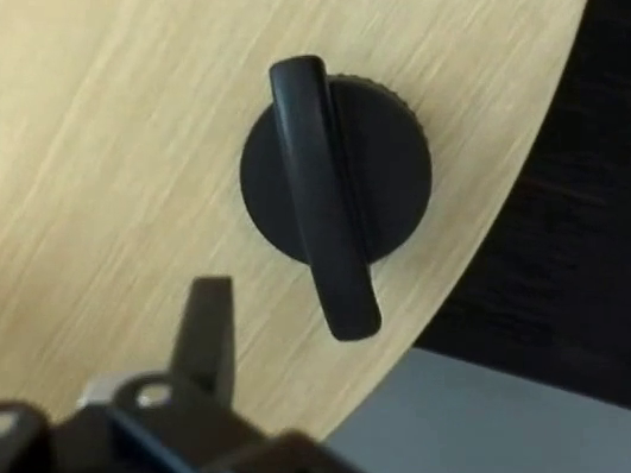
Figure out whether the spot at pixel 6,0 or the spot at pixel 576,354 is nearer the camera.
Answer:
The spot at pixel 6,0
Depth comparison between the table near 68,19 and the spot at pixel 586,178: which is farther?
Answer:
The spot at pixel 586,178
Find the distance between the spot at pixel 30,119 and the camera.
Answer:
32.9 cm
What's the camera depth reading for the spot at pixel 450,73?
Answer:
31.2 cm
